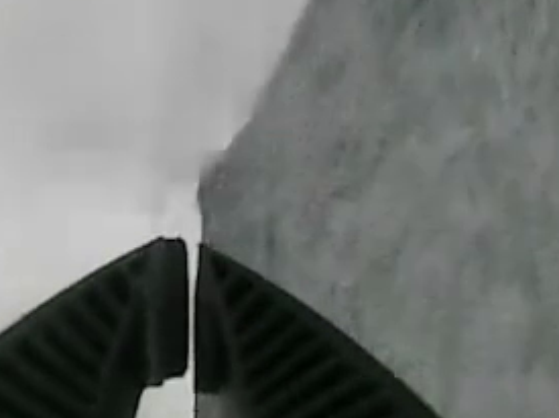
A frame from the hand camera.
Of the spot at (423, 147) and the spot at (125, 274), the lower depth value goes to the spot at (125, 274).
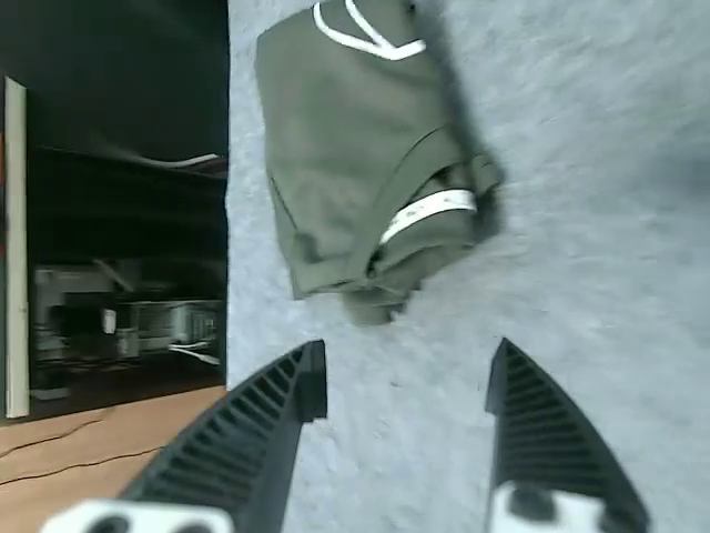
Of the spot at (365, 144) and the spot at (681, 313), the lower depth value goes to the spot at (681, 313).
